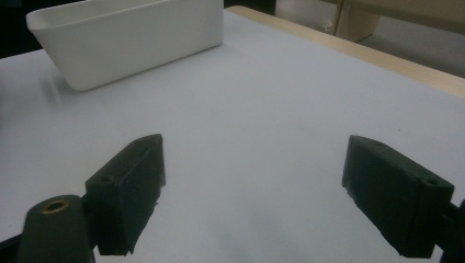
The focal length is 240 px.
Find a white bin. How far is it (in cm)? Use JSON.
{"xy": [106, 38], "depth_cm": 32.1}
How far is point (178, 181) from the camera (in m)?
0.229
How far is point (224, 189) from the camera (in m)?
0.220
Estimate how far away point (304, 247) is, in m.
0.180
